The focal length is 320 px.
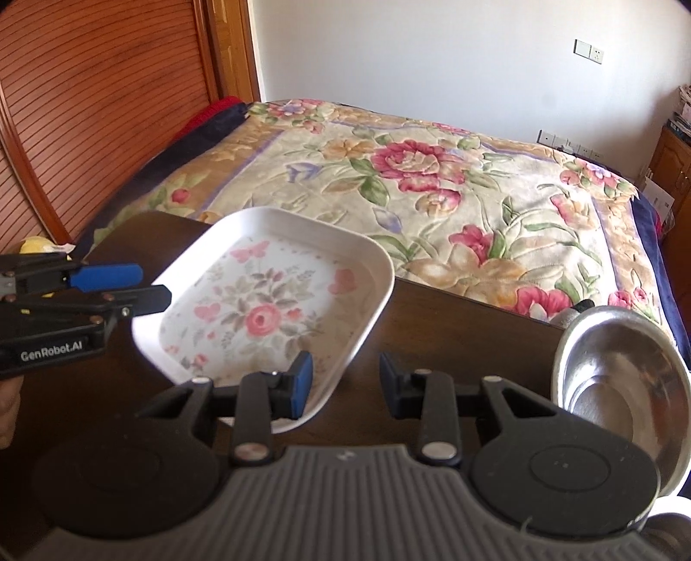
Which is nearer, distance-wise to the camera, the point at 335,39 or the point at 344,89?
the point at 335,39

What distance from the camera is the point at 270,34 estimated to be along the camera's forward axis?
147.2 centimetres

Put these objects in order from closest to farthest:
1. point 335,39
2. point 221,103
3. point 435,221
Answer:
point 435,221 → point 221,103 → point 335,39

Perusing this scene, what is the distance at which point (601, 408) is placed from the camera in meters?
0.146

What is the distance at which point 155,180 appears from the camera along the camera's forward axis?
0.657 m

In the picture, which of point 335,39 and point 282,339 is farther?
point 335,39

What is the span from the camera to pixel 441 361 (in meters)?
0.178

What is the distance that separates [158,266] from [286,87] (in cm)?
198.3

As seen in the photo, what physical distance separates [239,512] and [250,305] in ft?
0.562

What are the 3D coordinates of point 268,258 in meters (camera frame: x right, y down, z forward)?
(-0.057, -0.018, 0.221)

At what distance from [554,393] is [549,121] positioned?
1.822 meters

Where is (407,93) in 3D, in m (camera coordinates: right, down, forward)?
(0.330, -1.078, 1.548)

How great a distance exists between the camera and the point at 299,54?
5.056 feet

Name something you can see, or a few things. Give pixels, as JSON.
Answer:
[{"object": "steel bowl", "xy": [622, 380]}]

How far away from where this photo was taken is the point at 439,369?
0.575 ft

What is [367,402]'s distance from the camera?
165mm

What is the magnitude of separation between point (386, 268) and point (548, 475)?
0.456 ft

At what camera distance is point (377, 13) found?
4.019ft
